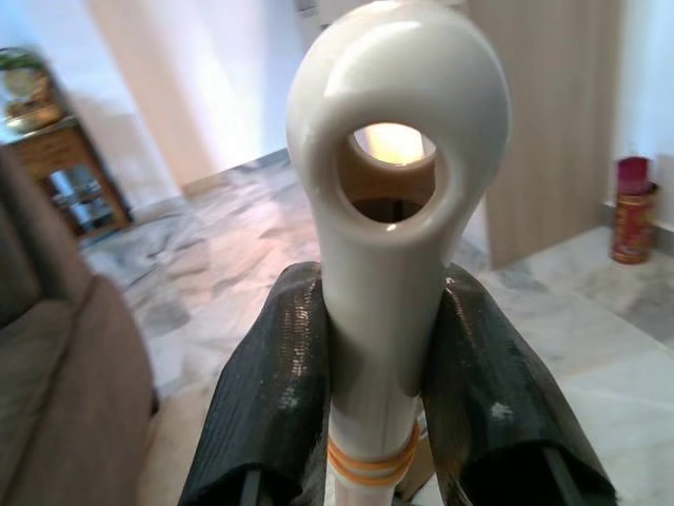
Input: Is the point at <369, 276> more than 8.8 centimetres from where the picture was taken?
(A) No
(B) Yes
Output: (A)
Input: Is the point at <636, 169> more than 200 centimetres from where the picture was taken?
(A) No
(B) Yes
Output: (A)
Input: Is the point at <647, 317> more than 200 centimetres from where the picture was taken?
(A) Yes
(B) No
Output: (B)
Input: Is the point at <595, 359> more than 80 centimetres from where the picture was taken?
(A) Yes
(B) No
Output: (A)
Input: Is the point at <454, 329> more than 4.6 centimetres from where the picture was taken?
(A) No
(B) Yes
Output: (B)
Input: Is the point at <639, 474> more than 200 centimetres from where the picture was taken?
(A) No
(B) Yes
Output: (A)
